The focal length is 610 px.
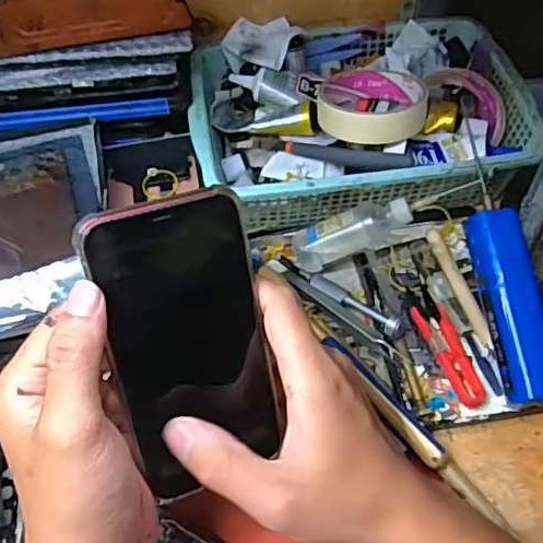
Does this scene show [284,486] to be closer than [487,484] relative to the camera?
Yes

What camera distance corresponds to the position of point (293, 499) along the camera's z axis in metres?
0.273

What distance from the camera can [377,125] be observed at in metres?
0.468

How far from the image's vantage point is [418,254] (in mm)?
476

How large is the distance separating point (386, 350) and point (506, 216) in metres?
0.124

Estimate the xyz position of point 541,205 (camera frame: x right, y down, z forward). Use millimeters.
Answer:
(175, -43, 394)

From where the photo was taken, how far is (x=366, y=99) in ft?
1.680

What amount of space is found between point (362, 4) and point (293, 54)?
0.077 meters

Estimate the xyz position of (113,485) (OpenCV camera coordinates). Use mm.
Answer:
(-66, 89, 253)

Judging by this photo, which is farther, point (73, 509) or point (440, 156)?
point (440, 156)

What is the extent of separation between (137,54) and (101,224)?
23.1 cm

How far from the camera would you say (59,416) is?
0.246 m

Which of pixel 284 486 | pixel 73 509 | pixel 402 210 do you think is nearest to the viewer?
pixel 73 509

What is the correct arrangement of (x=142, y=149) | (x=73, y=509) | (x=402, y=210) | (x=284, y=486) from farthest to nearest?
(x=142, y=149) > (x=402, y=210) > (x=284, y=486) > (x=73, y=509)

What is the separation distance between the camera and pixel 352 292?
0.472m

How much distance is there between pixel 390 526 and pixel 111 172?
343 mm

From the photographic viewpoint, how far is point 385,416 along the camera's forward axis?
1.264 feet

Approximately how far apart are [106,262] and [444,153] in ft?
1.031

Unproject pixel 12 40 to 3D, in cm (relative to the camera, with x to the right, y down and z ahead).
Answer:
(-18.7, -16.7, 44.5)

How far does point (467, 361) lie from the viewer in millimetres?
430

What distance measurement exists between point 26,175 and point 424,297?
308mm

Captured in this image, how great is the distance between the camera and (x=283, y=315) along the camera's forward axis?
0.985 ft

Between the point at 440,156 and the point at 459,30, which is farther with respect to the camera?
the point at 459,30
